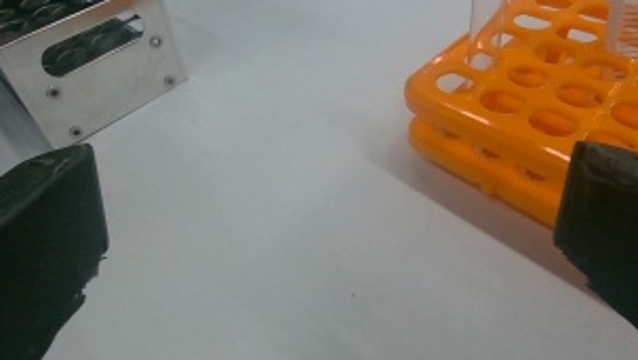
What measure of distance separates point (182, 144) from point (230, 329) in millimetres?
126

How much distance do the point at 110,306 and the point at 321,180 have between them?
0.12m

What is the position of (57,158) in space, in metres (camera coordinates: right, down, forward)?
(-0.045, -0.004, 0.077)

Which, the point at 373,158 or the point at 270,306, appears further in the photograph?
the point at 373,158

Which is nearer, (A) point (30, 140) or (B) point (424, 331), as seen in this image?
(B) point (424, 331)

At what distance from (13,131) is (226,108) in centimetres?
14.7

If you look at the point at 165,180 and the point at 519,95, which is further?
the point at 165,180

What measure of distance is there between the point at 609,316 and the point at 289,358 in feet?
0.41

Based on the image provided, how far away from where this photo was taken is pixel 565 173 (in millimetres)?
176

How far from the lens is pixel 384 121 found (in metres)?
0.27

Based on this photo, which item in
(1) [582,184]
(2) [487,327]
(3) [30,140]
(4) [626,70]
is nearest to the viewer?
(1) [582,184]

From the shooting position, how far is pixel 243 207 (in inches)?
9.28

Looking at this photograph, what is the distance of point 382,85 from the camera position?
29.5 centimetres

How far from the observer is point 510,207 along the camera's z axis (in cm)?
22.1

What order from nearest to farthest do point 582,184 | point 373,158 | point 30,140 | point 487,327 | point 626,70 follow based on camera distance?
1. point 582,184
2. point 487,327
3. point 626,70
4. point 373,158
5. point 30,140

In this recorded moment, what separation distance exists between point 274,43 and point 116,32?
115mm

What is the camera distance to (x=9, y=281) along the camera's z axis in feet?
0.20

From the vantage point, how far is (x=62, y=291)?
7.2 cm

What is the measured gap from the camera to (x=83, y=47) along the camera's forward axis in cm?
26.4

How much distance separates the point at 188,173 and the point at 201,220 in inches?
1.44

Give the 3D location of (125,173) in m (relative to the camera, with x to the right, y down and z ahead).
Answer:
(-0.113, -0.004, 0.261)

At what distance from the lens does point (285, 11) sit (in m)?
0.38

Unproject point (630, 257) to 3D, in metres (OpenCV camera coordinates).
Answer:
(0.048, 0.012, 0.073)
